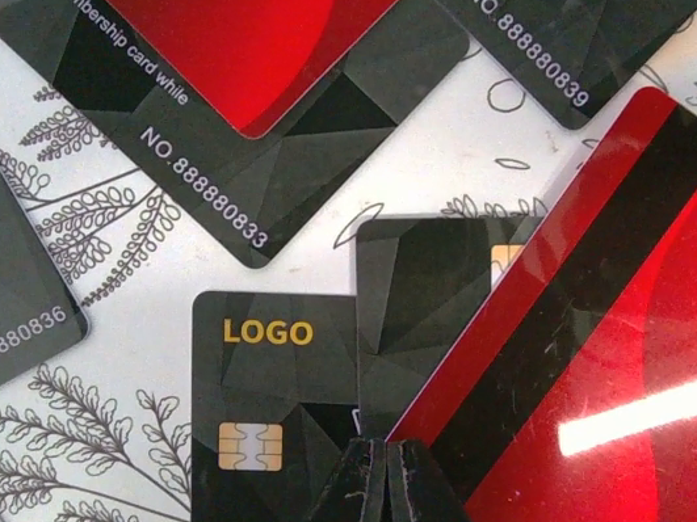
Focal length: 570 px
What depth would a depth sensor at the camera report for the spot at pixel [486, 130]?
A: 95mm
B: 58mm
-> A
distance from camera to the spot at pixel [231, 104]?
A: 227mm
B: 95mm
C: 147mm
-> B
Determine whether the spot at pixel [645, 294] is positioned at a distance of less than 150mm from the camera.
A: No
B: Yes
-> B
Report the depth value at the spot at pixel [622, 116].
A: 193mm
B: 43mm
C: 91mm
-> C
